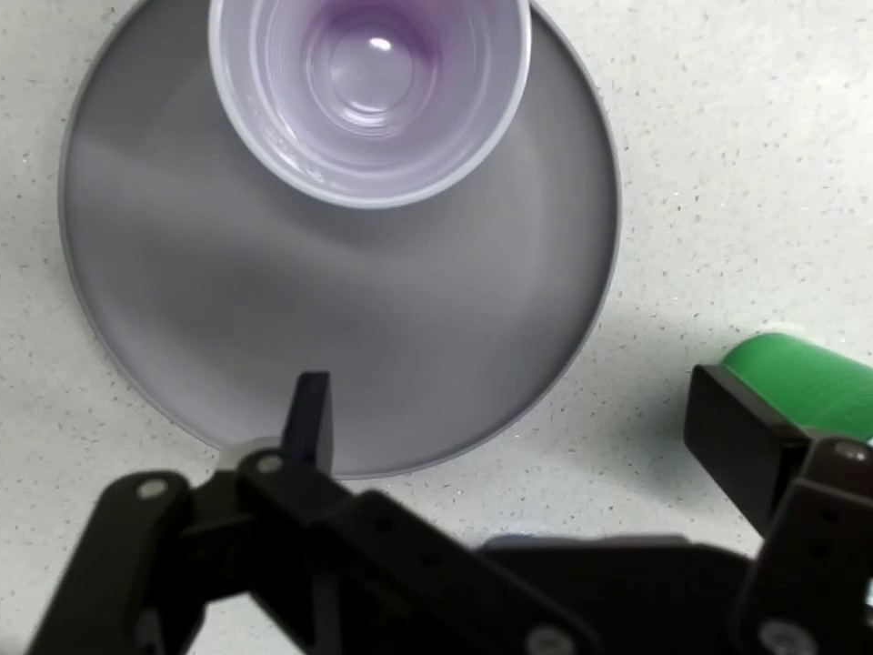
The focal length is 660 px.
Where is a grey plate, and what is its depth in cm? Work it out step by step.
Location: (252, 285)
Opposite edges: (63, 232), (616, 249)
Span in pixels = √((616 − 63)² + (249 − 232)²) = 553 px
Actual span ≈ 26.8 cm
Depth = focal length × actual span / span in pixels = 660 × 26.8 / 553 = 32.0 cm
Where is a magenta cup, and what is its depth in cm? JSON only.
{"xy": [373, 85], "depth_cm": 30.5}
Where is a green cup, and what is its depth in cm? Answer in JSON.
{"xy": [837, 397], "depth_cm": 27.4}
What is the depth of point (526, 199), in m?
0.324
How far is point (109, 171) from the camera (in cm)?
31.4
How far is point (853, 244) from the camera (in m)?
0.338
